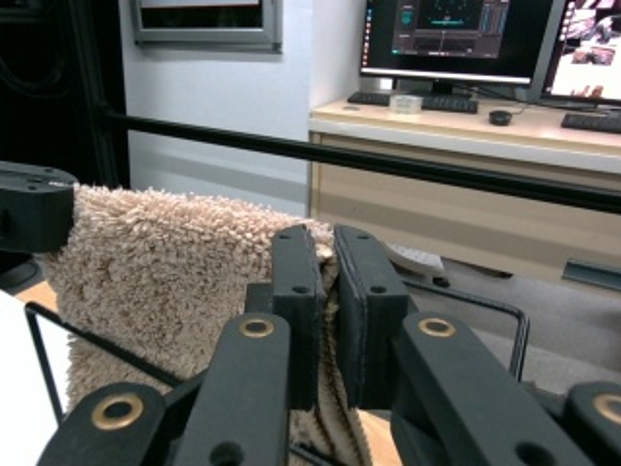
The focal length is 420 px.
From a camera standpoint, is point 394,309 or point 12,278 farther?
point 12,278

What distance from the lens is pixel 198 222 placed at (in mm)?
119

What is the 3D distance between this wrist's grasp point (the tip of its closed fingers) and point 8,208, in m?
0.10

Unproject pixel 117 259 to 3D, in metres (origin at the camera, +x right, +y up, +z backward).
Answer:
(-0.062, -0.008, -0.131)

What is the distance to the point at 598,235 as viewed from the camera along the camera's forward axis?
3.877 feet

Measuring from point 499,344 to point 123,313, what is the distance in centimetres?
158.9

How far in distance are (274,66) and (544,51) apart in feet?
2.81

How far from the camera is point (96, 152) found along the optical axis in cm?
144.7

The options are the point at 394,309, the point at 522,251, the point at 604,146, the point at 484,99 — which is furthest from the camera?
the point at 484,99

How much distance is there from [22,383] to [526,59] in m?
1.59

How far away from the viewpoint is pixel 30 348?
51.2cm

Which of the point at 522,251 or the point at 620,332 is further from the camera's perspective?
the point at 620,332

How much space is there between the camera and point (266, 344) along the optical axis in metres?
0.06

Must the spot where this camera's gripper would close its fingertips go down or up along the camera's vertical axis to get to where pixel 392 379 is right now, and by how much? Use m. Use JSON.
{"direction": "down", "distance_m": 0.020}

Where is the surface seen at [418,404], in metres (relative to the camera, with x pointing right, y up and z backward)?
(0.017, -0.027, -0.067)

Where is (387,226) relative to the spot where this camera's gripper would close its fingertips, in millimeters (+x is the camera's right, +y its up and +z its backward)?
(256, 29, -1346)

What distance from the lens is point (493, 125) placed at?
125.6 cm

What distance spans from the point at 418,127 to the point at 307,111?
1.155ft

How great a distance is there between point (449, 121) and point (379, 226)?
15.83 inches

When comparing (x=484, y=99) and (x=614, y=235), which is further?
(x=484, y=99)

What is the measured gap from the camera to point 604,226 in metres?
1.17

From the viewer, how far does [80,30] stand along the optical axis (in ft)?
4.18

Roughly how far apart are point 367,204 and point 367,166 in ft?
1.46

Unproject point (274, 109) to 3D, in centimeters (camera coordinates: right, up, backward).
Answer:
(-12.3, 41.3, -140.7)

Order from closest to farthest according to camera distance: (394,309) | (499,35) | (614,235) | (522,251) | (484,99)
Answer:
(394,309) < (614,235) < (522,251) < (499,35) < (484,99)

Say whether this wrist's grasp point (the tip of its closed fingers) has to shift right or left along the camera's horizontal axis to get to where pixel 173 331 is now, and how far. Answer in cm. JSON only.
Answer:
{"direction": "left", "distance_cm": 4.4}

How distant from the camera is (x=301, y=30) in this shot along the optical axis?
1.27 m
